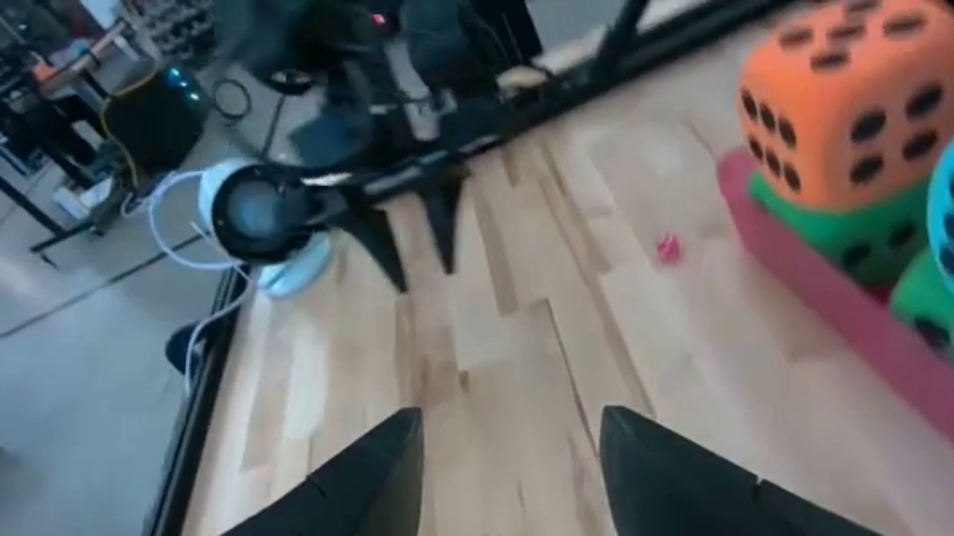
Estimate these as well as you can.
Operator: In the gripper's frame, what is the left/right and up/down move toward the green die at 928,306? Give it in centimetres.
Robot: Right: 21.2 cm / down: 2.9 cm
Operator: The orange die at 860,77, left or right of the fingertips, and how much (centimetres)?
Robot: Right: 17.3 cm
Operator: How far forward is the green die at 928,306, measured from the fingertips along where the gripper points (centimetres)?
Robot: 16.5 cm
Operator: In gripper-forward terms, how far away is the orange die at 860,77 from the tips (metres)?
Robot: 0.192 m
